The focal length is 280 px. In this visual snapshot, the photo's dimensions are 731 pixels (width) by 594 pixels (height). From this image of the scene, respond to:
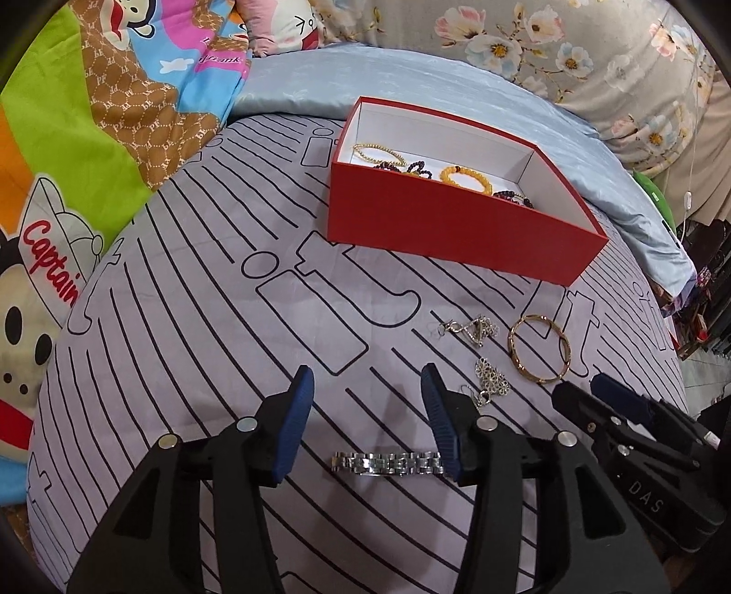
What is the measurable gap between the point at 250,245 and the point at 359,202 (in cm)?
8.6

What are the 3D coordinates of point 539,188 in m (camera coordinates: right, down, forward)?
(0.208, -0.129, 0.272)

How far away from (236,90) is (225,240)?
325 mm

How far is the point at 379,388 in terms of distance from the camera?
148 mm

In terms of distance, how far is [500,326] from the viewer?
0.182 meters

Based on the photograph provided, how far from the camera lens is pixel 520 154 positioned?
287 mm

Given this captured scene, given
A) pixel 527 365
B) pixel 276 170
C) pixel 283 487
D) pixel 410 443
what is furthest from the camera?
pixel 276 170

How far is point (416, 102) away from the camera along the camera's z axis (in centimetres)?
36.6

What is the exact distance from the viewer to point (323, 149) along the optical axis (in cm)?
28.9

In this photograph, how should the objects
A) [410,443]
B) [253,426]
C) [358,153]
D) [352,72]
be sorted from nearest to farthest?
[253,426] < [410,443] < [358,153] < [352,72]

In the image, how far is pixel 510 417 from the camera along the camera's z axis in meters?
0.146

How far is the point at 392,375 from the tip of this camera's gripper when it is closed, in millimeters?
29

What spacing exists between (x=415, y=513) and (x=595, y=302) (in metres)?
0.253

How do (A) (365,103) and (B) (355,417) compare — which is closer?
(B) (355,417)

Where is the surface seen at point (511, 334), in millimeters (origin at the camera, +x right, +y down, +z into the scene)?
(103, 27, 178)

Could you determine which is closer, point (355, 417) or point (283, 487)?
point (283, 487)

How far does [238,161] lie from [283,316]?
20.3 centimetres

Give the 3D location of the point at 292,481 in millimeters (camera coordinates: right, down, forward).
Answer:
(-36, 91, 114)

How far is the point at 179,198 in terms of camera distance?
211 millimetres

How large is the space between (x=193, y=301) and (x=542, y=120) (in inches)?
36.63

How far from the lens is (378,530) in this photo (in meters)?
0.103

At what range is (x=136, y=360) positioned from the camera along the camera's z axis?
12.8cm

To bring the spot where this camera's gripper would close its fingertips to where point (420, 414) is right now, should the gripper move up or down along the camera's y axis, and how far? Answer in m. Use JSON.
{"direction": "down", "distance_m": 0.030}

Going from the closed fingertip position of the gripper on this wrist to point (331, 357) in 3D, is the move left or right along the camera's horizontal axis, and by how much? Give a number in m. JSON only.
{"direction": "left", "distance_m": 0.019}

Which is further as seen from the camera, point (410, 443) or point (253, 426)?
point (410, 443)

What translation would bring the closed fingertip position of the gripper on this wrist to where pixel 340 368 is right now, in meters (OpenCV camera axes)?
(-0.014, 0.005, 0.021)

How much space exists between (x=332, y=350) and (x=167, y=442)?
105mm
